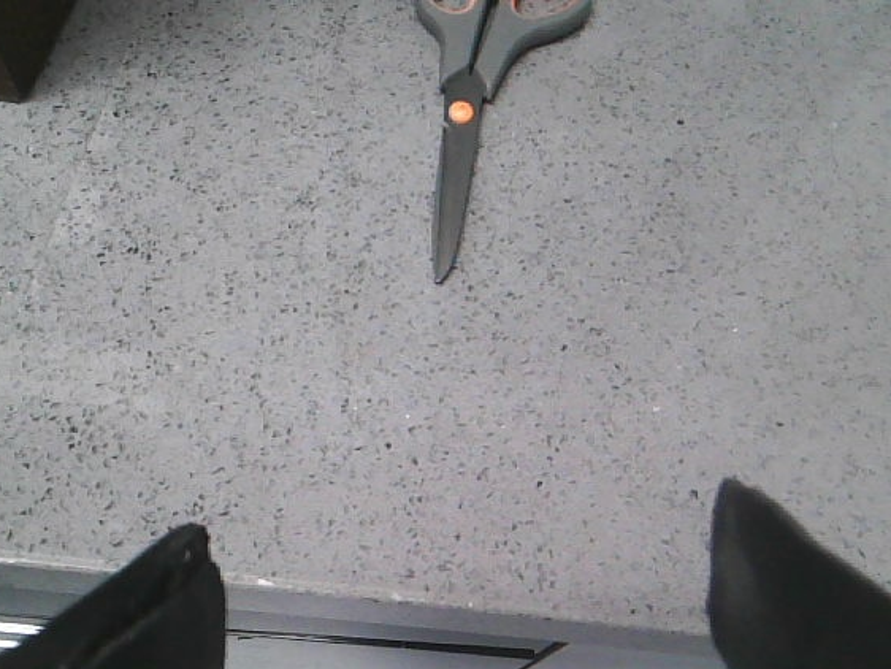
Tell me the up/down offset of the scissors relative to the end effector's line of sight in the wrist image. Answer in cm. A rough figure will do. Write numbers in words. Answer: Eight centimetres up.
